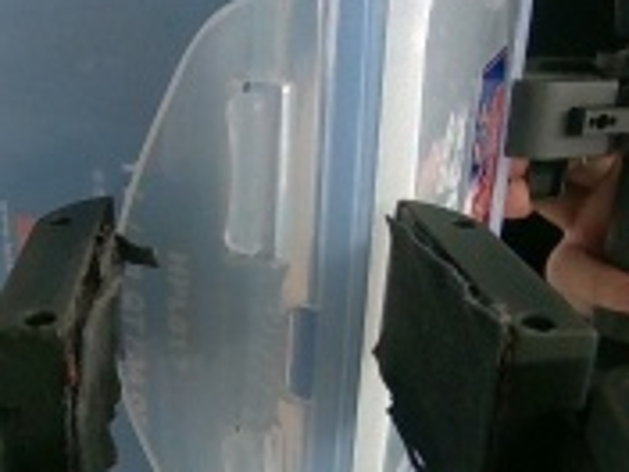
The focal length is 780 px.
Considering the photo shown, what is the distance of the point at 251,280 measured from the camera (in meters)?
0.101

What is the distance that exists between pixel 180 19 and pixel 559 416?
0.067 m

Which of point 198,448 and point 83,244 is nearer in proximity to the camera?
point 83,244

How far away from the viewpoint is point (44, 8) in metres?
0.117

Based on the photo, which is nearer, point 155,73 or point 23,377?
point 23,377

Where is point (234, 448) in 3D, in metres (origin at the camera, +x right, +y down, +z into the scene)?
(-0.012, 0.030, 0.110)

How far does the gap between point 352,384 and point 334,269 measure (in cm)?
1.6

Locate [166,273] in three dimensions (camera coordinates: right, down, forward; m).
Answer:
(-0.021, 0.005, 0.109)

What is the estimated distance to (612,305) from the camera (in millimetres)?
332

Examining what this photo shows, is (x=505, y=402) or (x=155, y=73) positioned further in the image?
(x=155, y=73)

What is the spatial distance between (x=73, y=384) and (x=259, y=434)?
3.8 cm

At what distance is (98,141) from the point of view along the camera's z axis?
118 millimetres

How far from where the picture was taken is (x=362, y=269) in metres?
0.104

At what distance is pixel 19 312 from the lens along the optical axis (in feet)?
0.248

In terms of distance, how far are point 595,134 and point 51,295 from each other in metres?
0.212

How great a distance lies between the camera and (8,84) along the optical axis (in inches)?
4.93

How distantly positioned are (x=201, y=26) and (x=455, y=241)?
0.133 feet

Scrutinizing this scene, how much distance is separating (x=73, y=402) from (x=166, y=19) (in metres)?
0.056

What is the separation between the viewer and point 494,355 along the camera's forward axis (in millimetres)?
78

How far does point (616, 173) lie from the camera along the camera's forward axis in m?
0.317

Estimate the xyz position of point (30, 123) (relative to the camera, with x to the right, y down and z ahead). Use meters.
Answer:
(-0.048, -0.019, 0.125)
